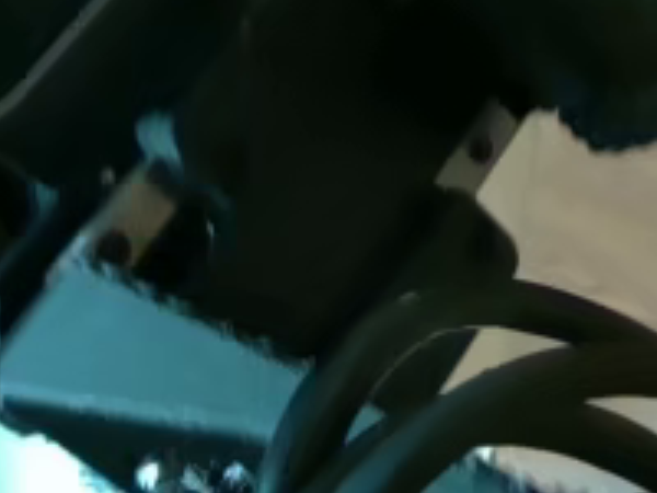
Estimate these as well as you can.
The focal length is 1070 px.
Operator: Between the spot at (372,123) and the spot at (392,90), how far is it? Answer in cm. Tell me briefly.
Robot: Roughly 0.7 cm in a straight line.
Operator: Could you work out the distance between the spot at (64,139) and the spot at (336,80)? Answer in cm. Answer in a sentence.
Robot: My estimate is 4.4 cm.
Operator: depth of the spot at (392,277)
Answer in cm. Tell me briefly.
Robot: 18.5 cm or so.
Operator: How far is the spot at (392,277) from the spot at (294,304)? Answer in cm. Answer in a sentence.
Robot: It's about 1.8 cm.
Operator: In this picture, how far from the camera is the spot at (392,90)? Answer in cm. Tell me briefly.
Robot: Maybe 18.0 cm.
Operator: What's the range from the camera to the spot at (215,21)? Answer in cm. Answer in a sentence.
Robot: The depth is 17.0 cm.
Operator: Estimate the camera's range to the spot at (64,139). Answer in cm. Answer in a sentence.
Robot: The depth is 16.1 cm.
